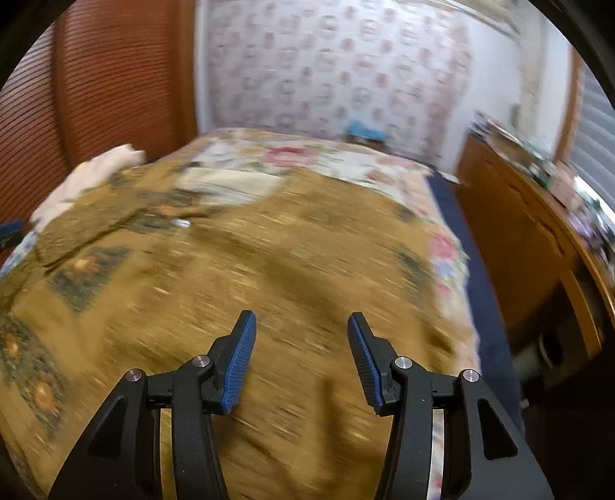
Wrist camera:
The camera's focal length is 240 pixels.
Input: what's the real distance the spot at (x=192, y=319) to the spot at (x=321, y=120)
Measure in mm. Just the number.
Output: 2025
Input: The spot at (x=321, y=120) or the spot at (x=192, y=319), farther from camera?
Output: spot at (x=321, y=120)
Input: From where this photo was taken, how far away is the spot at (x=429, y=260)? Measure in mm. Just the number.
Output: 234
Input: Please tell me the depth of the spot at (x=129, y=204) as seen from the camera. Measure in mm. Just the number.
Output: 273
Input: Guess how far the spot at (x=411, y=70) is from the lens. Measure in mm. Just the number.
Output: 1273
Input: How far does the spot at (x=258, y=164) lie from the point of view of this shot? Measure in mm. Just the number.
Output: 1011
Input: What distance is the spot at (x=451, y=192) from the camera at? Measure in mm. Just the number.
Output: 1005
